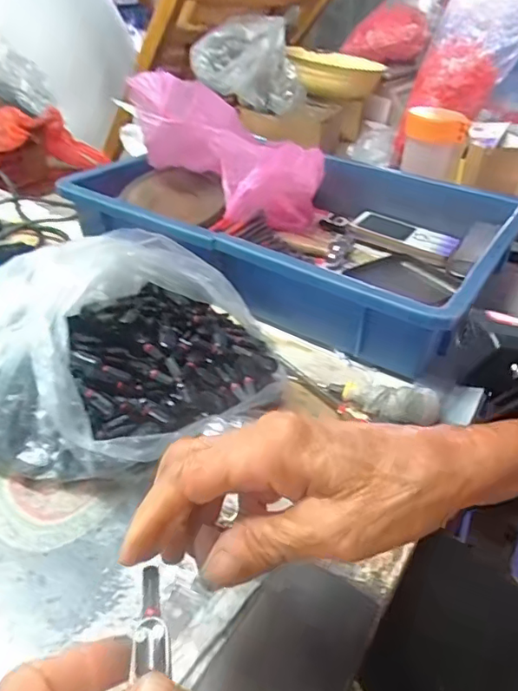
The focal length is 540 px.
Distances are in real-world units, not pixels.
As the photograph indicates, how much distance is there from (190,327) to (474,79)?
650mm

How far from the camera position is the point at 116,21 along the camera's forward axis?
4.564 ft

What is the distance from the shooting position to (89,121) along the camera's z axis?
155.9 centimetres

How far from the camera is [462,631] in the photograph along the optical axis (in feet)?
1.18

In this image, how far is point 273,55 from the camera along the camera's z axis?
84.1cm

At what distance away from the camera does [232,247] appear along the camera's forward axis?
470mm

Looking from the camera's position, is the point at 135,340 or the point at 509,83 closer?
the point at 135,340

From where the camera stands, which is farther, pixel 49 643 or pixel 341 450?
pixel 49 643

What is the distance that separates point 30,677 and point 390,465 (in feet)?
0.44

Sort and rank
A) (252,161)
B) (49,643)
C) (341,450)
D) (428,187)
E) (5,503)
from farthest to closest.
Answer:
(428,187) > (252,161) > (5,503) > (49,643) > (341,450)

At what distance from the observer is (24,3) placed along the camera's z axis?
135.8cm

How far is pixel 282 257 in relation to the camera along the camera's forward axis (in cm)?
44.6

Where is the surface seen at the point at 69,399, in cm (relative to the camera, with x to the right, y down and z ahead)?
(-11.6, 3.3, 33.3)

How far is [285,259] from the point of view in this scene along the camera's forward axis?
1.462ft

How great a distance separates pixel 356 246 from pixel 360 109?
461mm

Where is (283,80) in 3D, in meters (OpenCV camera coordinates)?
(0.038, -0.407, 0.842)

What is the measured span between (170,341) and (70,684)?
0.26 m

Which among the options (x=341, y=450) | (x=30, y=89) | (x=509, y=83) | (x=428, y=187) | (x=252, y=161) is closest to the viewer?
(x=341, y=450)

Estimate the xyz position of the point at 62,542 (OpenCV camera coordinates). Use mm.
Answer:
(-117, 117, 320)

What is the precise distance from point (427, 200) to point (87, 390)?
445 millimetres

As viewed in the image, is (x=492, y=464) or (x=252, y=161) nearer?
(x=492, y=464)

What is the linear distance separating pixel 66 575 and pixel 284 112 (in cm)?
75.2

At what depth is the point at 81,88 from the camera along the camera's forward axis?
149.2cm
